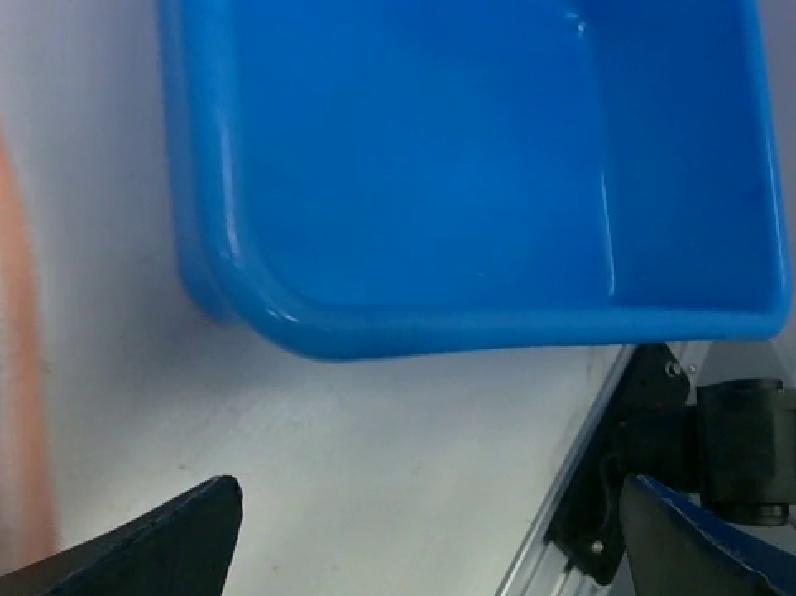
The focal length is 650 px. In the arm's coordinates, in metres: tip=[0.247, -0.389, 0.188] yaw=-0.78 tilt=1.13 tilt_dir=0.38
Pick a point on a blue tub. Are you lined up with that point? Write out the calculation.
Blue tub: at (424, 161)
Going straight down, the gripper lands at: (188, 469)
Error right in the picture ≈ 0.125 m
Error up in the picture ≈ 0.183 m
Picture right, in the arm's axes = (cos(yaw), sin(yaw)) = (cos(-0.78), sin(-0.78)) = (0.711, -0.703)
Picture up, in the arm's axes = (-sin(yaw), cos(yaw)) = (0.703, 0.711)
Move = error right * picture right + error up * picture up = 0.125 * (0.711, -0.703) + 0.183 * (0.703, 0.711) = (0.218, 0.042) m
New position = tip + move = (0.247, -0.389) + (0.218, 0.042) = (0.465, -0.347) m
Distance to move = sqrt(0.218^2 + 0.042^2) = 0.222 m
Lined up (within 0.02 m)? 0.222 >= 0.02, so no
